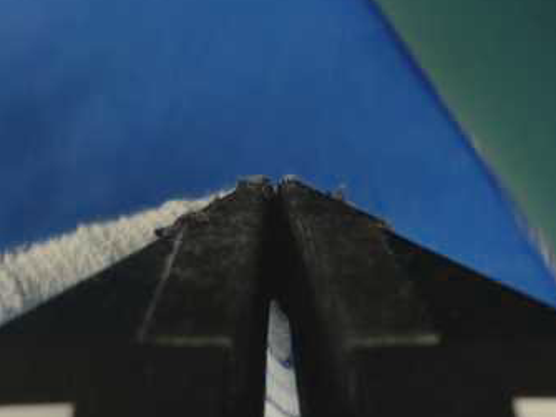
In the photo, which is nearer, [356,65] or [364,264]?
[364,264]

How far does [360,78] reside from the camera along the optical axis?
13.70 inches

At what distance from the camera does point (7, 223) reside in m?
0.32

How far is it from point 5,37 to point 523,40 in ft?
0.56

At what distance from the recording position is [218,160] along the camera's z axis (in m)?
0.34

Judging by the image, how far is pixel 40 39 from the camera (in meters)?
0.35

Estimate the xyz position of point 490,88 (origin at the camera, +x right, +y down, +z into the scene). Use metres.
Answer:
(0.069, -0.039, 0.350)

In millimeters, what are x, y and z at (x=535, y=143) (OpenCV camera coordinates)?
(82, -21, 344)

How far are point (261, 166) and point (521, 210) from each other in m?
0.08

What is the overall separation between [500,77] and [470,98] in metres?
0.01

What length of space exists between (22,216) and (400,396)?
258mm

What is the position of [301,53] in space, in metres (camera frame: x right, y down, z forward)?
(0.008, -0.050, 0.350)

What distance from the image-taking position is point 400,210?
13.08 inches

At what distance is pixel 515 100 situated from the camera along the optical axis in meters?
0.35

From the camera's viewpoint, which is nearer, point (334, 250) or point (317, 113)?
point (334, 250)

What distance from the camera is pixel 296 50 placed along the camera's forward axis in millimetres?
350

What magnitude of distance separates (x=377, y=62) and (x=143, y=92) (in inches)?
3.01

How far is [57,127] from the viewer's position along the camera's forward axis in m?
0.34

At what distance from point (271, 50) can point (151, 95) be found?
0.137ft

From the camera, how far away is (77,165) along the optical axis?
33.2cm
